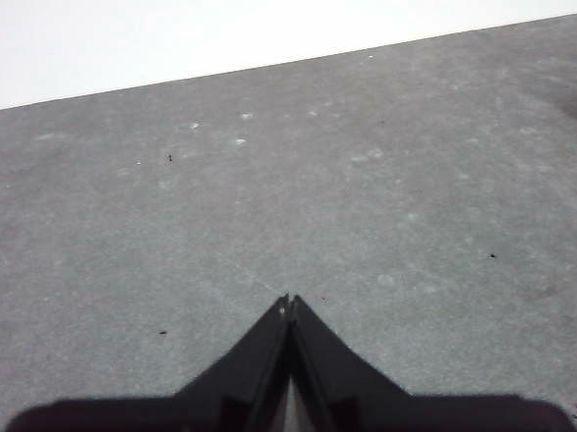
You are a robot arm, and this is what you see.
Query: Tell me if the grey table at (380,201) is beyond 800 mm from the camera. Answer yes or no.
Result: No.
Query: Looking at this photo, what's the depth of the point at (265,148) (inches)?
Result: Somewhere near 18.7 in.
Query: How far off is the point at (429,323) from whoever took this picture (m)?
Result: I'd say 0.258 m.
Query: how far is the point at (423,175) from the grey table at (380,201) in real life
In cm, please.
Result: I'd say 5.6 cm.
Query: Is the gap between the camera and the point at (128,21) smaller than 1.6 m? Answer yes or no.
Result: Yes.
